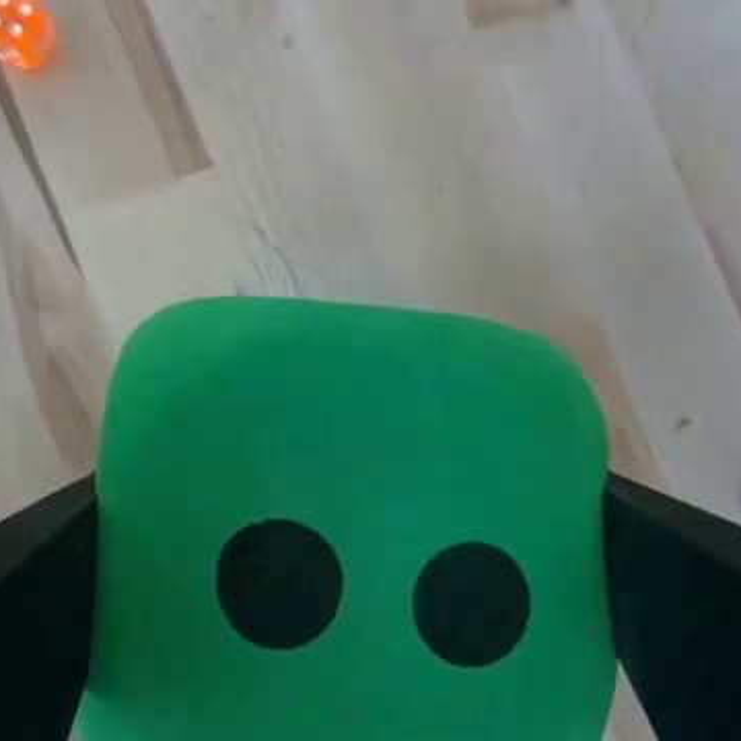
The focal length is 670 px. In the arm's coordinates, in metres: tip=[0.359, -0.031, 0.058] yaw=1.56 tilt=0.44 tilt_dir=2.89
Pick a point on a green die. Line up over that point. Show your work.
Green die: pixel (346, 513)
Spot straight below the gripper: (353, 492)
Offset right in the image ≈ -0.005 m
Offset up in the image ≈ -0.001 m
Image right, in the arm's axes = (cos(yaw), sin(yaw)) = (cos(1.56), sin(1.56)) = (0.011, 1.000)
Image up, in the arm's axes = (-sin(yaw), cos(yaw)) = (-1.000, 0.011)
Move = offset right × image right + offset up × image up = -0.005 × (0.011, 1.000) + (-0.001) × (-1.000, 0.011) = (0.001, -0.005) m
New position = tip + move = (0.359, -0.031) + (0.001, -0.005) = (0.360, -0.036) m
Length of the move = √(0.001² + (-0.005)²) = 0.005 m
Already lined up (within 0.02 m)? 0.005 < 0.02, so yes
